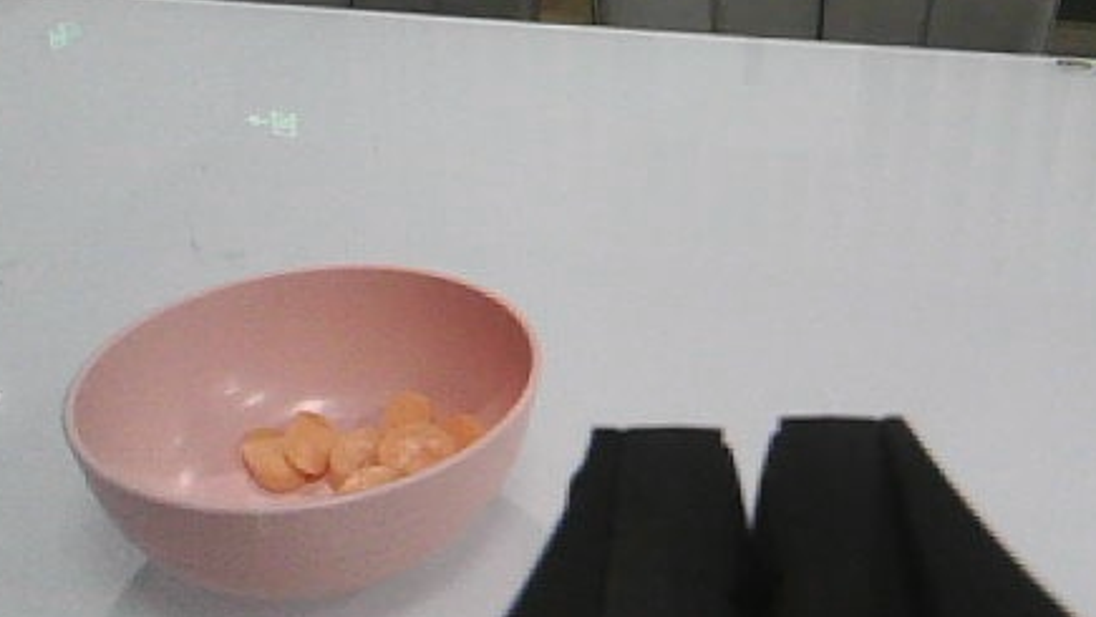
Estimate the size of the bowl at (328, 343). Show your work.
Real span ≈ 12.8 cm
Opposite edges: (92, 487), (534, 376)
Apparent span = sqrt((534 - 92)^2 + (487 - 376)^2) = 456 px
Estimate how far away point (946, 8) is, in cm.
126.9
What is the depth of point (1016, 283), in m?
0.58
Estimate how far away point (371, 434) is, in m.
0.42
